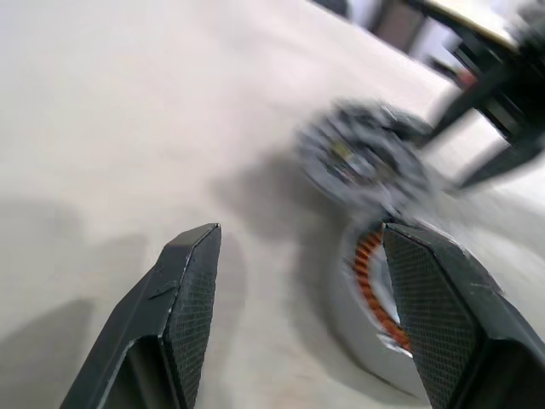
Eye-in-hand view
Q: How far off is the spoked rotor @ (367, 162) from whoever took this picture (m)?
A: 0.196m
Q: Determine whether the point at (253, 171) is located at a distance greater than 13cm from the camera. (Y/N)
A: Y
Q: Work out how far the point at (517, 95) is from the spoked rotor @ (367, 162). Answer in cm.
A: 8.3cm
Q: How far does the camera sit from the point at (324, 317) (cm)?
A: 14.9cm
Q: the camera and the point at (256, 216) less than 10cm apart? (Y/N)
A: N
